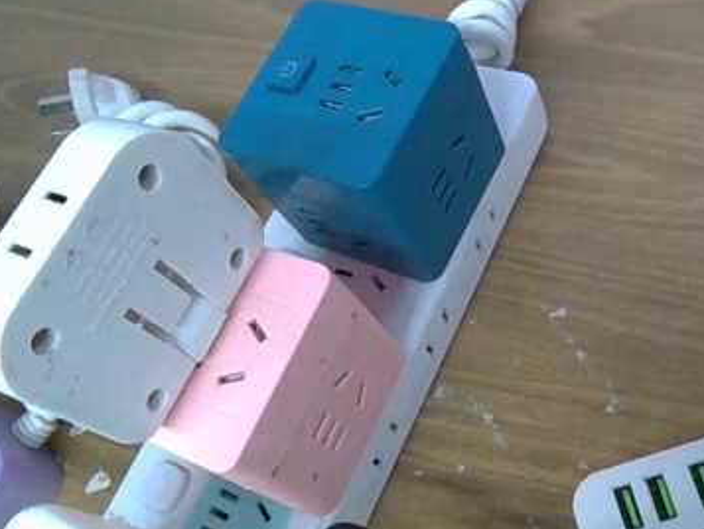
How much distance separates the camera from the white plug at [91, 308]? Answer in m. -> 0.160
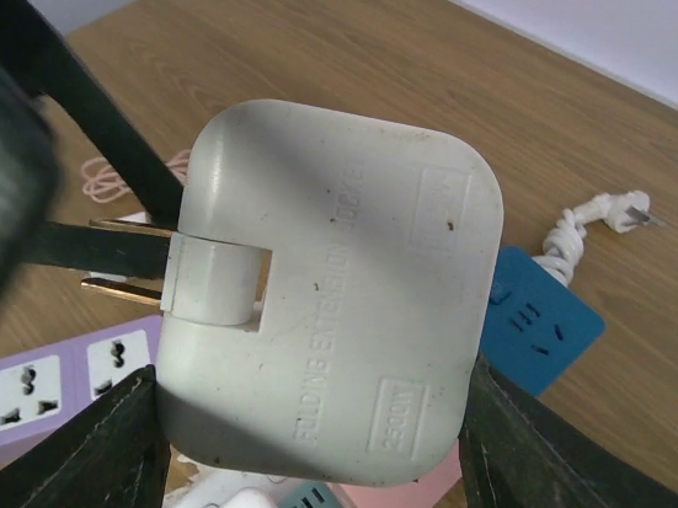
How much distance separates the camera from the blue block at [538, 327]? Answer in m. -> 0.222
